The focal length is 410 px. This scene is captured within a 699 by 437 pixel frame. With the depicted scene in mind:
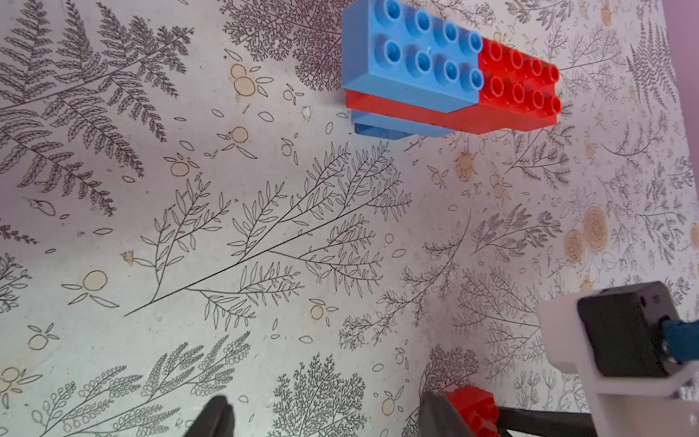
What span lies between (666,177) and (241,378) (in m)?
0.509

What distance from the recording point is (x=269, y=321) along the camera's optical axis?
0.214m

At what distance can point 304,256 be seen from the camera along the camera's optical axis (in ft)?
0.740

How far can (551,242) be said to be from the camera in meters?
0.355

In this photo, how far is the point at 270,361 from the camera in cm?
21.4

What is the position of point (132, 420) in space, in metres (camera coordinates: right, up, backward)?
(-0.092, -0.079, -0.179)

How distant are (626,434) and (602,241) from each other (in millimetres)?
264

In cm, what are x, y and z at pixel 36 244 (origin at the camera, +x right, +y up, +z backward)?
(-12.5, -0.9, -16.0)

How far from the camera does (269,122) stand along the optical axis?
0.216 m

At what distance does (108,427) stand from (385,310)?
0.148m

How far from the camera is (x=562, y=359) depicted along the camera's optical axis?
0.616 feet

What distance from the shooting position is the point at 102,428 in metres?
0.173

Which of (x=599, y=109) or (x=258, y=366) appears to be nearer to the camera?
(x=258, y=366)

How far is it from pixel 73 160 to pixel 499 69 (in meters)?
0.197

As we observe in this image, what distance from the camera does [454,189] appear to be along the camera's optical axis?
29.2cm

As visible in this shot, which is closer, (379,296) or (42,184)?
(42,184)

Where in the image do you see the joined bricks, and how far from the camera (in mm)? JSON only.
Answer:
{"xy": [448, 67], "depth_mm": 176}

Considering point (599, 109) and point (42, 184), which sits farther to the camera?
point (599, 109)
